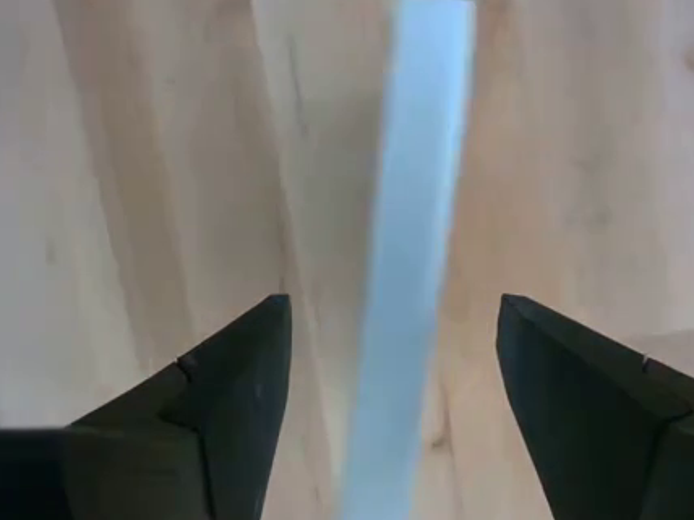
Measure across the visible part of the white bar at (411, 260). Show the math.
Actual size ≈ 1.5 cm
Edges: (369, 255), (444, 264)
Size in the image = √((444 − 369)² + (264 − 255)²) = 76 px
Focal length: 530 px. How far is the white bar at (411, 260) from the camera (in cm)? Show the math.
Distance = focal length × actual size ÷ size in the image = 530 × 1.5 ÷ 76 = 10.5 cm
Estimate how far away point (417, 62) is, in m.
0.10
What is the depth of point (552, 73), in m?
0.18
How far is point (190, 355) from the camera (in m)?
0.08
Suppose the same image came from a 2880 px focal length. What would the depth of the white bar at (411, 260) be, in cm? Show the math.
Distance = focal length × actual size ÷ size in the image = 2880 × 1.5 ÷ 76 = 56.8 cm
